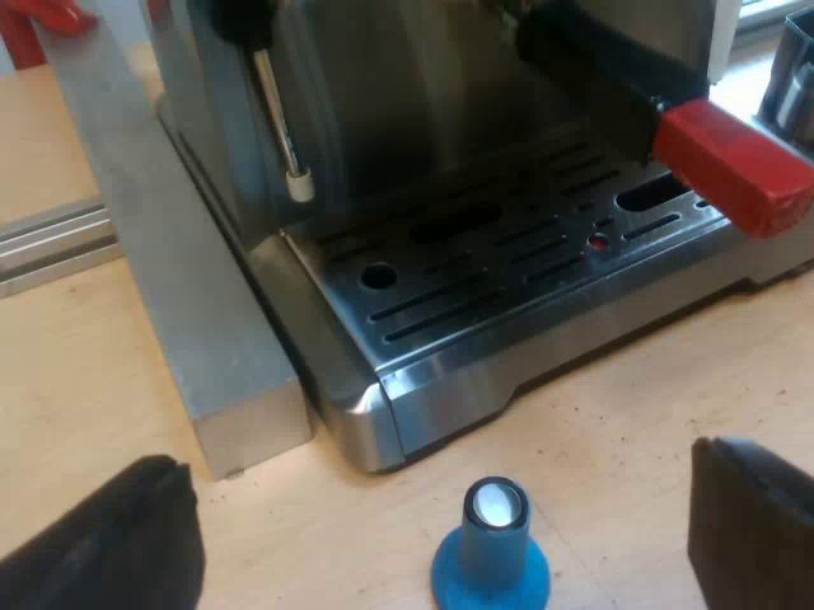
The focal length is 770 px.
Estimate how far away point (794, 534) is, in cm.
8.9
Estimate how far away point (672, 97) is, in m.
0.238
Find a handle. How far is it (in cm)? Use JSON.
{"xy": [761, 184], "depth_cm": 21.1}
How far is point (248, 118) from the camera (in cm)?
36.6
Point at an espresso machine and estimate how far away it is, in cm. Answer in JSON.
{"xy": [448, 219], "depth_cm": 41.7}
